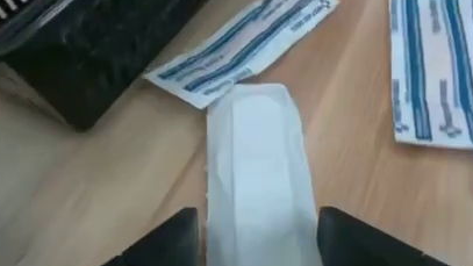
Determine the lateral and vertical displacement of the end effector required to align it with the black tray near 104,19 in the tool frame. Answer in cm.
left by 5 centimetres and up by 6 centimetres
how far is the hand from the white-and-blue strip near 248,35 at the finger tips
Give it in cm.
9 centimetres
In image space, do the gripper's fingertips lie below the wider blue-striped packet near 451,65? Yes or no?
yes
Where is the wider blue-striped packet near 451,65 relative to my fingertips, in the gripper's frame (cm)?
right by 8 centimetres, up by 4 centimetres and forward by 5 centimetres
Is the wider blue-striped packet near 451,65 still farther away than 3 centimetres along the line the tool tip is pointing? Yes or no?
yes
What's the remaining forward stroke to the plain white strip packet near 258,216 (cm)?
1 centimetre
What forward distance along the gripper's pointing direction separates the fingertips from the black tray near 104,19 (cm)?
4 centimetres
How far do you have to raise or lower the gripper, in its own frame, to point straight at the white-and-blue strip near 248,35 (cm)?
up by 5 centimetres
